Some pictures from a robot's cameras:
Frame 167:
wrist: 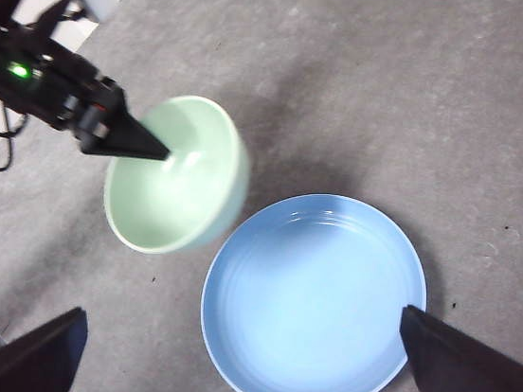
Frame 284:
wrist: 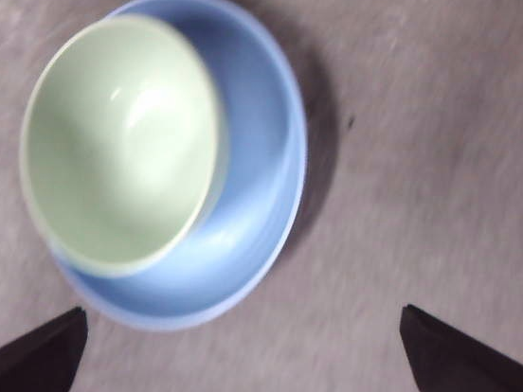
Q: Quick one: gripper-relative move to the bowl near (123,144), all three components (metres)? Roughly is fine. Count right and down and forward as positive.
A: [-0.08, -0.01, 0.19]
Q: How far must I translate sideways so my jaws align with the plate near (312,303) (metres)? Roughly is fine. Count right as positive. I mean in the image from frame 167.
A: 0.06
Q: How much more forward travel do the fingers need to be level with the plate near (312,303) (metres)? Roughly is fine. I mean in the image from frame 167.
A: 0.23
